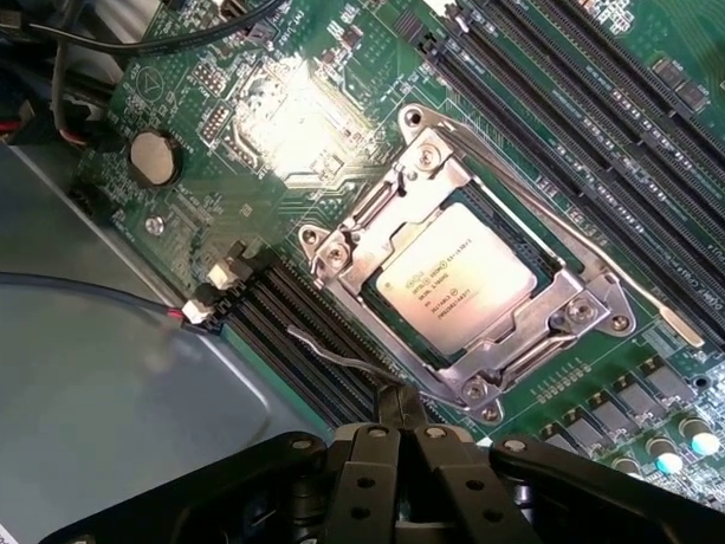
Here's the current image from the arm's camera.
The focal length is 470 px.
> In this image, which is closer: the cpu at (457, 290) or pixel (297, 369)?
Looks like the cpu at (457, 290).
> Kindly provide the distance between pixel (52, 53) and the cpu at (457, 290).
About 20.2 cm.
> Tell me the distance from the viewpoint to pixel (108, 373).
The camera is 15.6 cm from pixel (108, 373).
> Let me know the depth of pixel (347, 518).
Its depth is about 7.5 cm.
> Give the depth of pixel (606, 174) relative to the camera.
I'd say 13.7 cm.
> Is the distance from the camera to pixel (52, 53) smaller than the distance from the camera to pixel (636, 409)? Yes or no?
No
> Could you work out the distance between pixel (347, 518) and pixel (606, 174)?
It comes to 11.9 cm.
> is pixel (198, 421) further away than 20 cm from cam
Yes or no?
No
